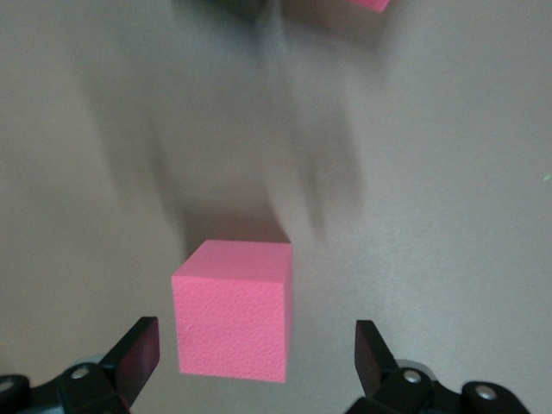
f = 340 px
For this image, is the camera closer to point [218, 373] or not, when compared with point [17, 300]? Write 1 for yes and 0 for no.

1

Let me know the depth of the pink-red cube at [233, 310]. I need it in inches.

6.7 inches

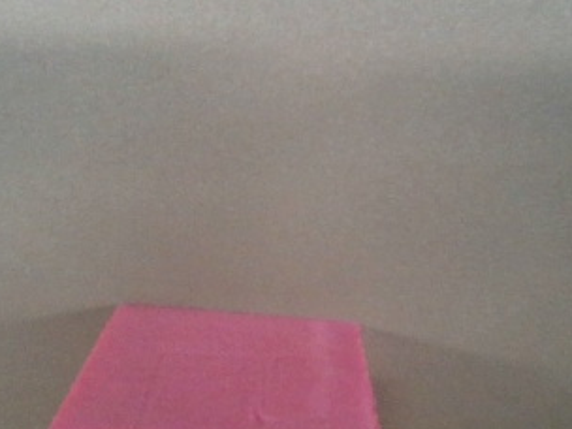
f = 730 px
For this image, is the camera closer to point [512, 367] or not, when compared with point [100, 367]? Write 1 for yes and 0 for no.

0

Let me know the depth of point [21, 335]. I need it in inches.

7.2 inches

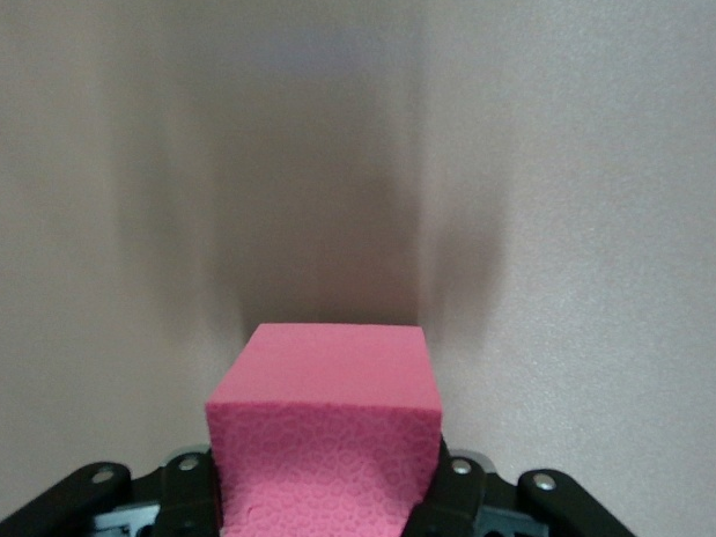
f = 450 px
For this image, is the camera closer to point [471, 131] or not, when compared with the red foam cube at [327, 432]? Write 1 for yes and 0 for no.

0

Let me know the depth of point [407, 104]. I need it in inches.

5.9 inches

